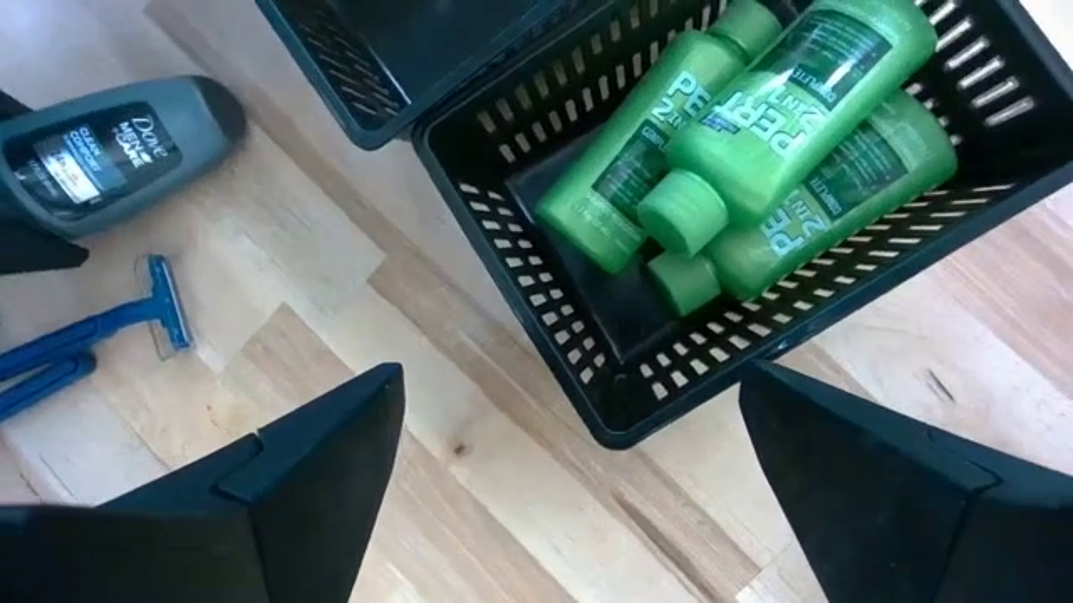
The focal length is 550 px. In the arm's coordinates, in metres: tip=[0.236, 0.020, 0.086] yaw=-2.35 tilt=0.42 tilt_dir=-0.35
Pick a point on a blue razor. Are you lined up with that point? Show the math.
Blue razor: at (54, 354)
Where the gripper would land: (605, 362)
Offset right in the picture ≈ -0.231 m
Offset up in the picture ≈ -0.003 m
Picture right, in the arm's axes = (cos(yaw), sin(yaw)) = (cos(-2.35), sin(-2.35)) = (-0.703, -0.711)
Picture up, in the arm's axes = (-sin(yaw), cos(yaw)) = (0.711, -0.703)
Move = offset right * picture right + offset up * picture up = -0.231 * (-0.703, -0.711) + (-0.003) * (0.711, -0.703) = (0.160, 0.166) m
Goal = tip + move = (0.236, 0.020) + (0.160, 0.166) = (0.396, 0.186) m
Length of the move = sqrt(0.160^2 + 0.166^2) = 0.231 m
Lined up (within 0.02 m)? 0.231 >= 0.02, so no
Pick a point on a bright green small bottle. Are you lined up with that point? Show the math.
Bright green small bottle: at (892, 161)
Where the gripper would land: (605, 362)
Offset right in the picture ≈ 0.087 m
Offset up in the picture ≈ 0.063 m
Picture right, in the arm's axes = (cos(yaw), sin(yaw)) = (cos(-2.35), sin(-2.35)) = (-0.703, -0.711)
Picture up, in the arm's axes = (-sin(yaw), cos(yaw)) = (0.711, -0.703)
Move = offset right * picture right + offset up * picture up = 0.087 * (-0.703, -0.711) + 0.063 * (0.711, -0.703) = (-0.016, -0.106) m
Goal = tip + move = (0.236, 0.020) + (-0.016, -0.106) = (0.220, -0.086) m
Length of the move = sqrt((-0.016)^2 + (-0.106)^2) = 0.107 m
Lined up (within 0.02 m)? 0.107 >= 0.02, so no
